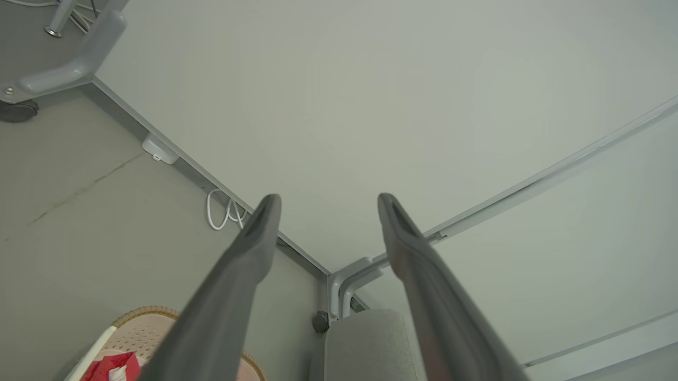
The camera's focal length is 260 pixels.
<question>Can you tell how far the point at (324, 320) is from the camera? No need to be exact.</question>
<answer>It's roughly 858 mm from the lens.</answer>
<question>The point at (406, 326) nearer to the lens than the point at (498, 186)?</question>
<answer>Yes</answer>
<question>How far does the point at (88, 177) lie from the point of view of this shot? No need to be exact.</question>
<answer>The point at (88, 177) sits about 538 mm away.</answer>
